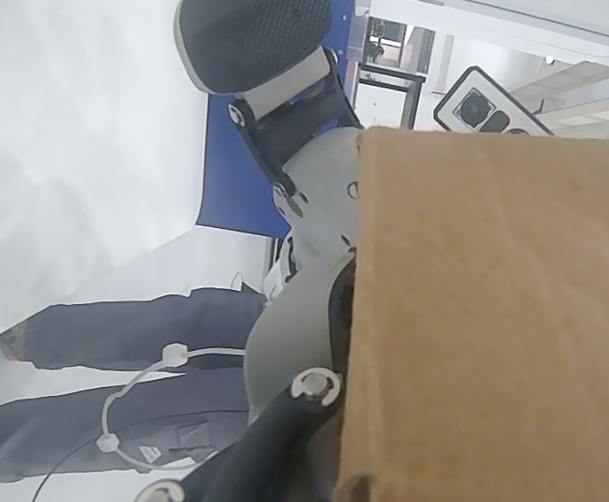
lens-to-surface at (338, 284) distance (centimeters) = 10.9
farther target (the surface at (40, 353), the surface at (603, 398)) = surface at (40, 353)
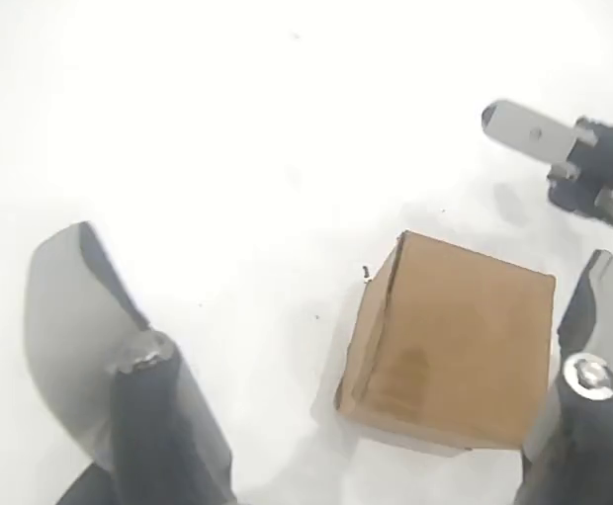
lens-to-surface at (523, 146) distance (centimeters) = 21.8
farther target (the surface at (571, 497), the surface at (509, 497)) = surface at (509, 497)
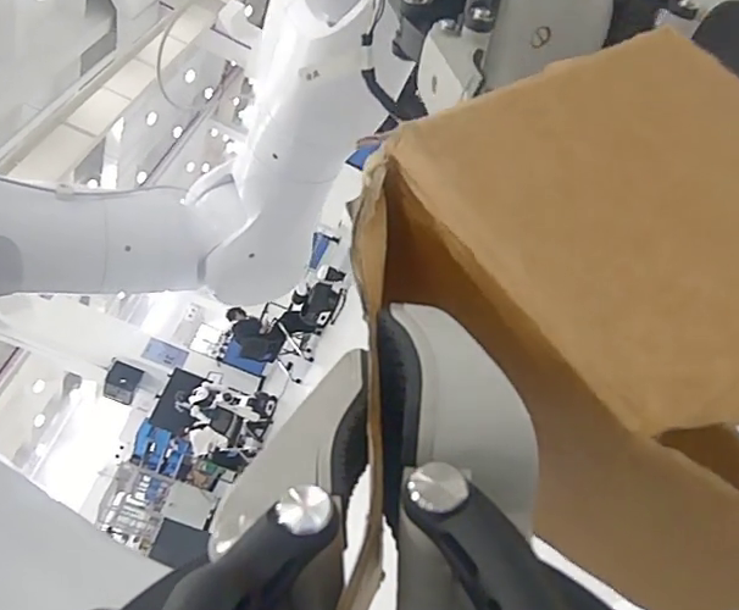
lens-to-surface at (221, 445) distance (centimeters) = 590.7
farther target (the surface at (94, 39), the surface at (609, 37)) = surface at (94, 39)
